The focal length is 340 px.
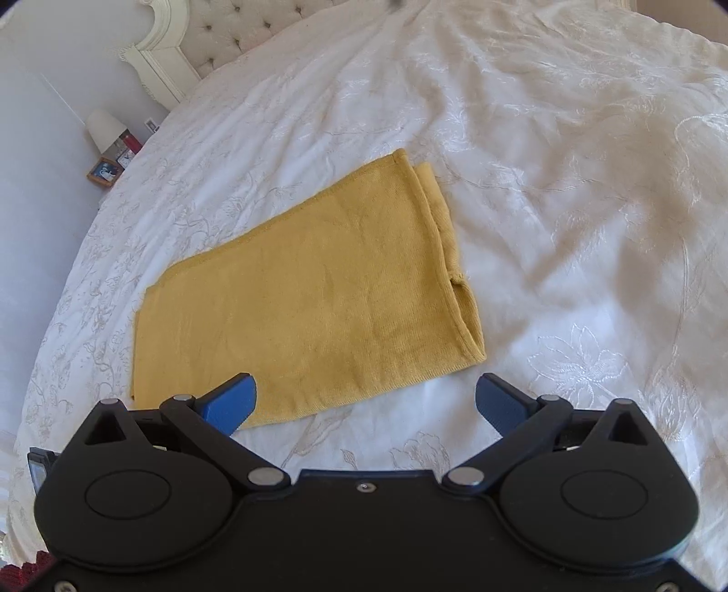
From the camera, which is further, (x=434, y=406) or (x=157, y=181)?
(x=157, y=181)

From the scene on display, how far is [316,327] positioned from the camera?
11.60 inches

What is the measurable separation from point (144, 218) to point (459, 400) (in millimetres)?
723

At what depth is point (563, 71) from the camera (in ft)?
1.128

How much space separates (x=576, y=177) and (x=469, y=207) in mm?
109

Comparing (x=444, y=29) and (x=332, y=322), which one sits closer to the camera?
(x=332, y=322)

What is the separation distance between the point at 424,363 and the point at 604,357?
0.431ft

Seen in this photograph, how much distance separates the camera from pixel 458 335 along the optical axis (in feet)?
0.783

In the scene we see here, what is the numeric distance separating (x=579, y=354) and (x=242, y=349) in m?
0.294

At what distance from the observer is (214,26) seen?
1067 millimetres

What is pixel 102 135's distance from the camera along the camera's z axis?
4.137 ft

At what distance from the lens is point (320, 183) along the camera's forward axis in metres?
0.404

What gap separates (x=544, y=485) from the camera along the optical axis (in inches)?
1.95

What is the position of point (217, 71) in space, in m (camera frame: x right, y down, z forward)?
(-0.635, -0.963, 1.084)

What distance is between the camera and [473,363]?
225 mm

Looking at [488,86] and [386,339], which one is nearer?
[386,339]

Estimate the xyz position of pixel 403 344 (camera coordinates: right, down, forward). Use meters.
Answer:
(0.027, 0.034, 0.254)
